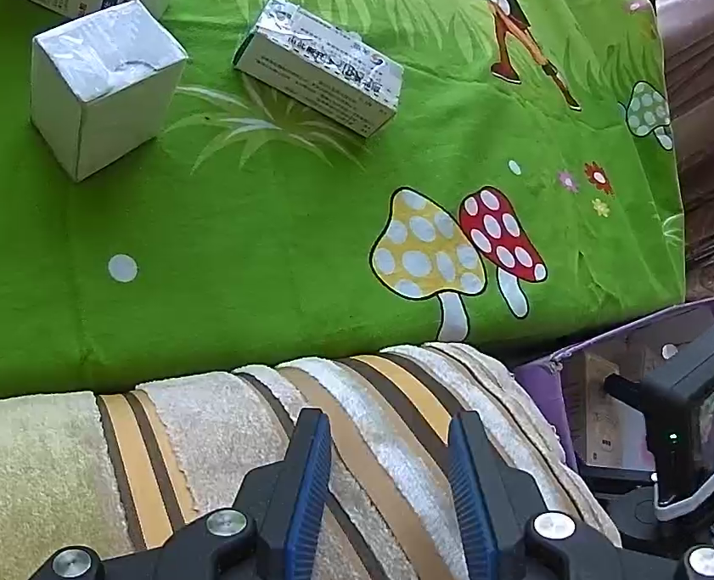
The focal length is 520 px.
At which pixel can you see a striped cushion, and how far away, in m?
(13, 516), 0.082 m

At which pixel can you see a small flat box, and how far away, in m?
(320, 64), 0.205 m

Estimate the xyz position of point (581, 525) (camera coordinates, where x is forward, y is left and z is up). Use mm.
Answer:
(74, -36, -39)

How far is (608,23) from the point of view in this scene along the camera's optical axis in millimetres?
418

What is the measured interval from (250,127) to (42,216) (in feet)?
0.30

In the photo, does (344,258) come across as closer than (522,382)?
Yes

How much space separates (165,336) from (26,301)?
0.156ft

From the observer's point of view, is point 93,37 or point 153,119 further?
point 153,119

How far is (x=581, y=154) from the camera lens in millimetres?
358

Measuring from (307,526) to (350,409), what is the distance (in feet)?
0.20

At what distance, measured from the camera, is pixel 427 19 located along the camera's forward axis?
0.32 m

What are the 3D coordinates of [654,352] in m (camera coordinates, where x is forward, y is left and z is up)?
(0.457, -0.294, -0.063)

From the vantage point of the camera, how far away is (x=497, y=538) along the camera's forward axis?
0.07 m

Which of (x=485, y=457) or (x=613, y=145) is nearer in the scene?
(x=485, y=457)

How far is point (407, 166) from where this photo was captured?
0.25 meters

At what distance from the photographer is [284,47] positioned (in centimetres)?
19.7

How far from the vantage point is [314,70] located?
0.678 feet

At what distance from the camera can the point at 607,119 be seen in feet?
1.30

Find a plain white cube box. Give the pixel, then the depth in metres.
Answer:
(106,87), 0.129 metres

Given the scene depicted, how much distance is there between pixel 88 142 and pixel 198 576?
0.430 ft
